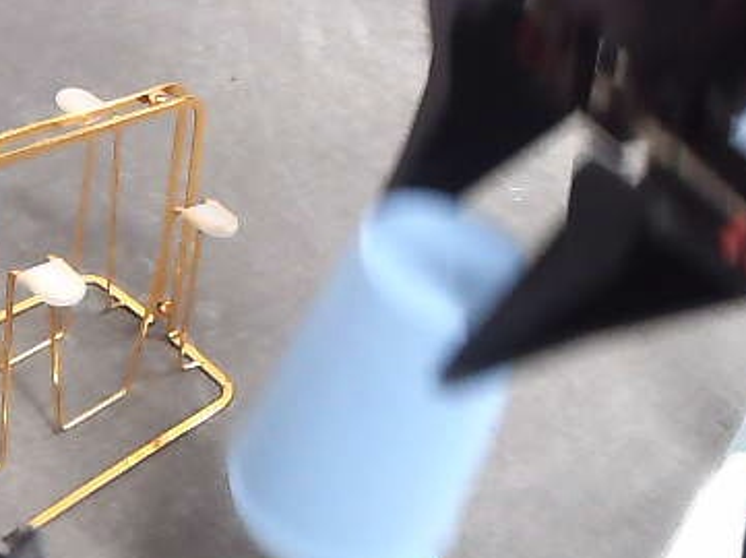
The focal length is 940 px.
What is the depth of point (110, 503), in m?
0.487
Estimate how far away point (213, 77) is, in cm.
80.4
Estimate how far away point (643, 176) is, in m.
0.217
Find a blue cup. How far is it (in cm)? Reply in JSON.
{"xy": [354, 457], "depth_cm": 26.9}
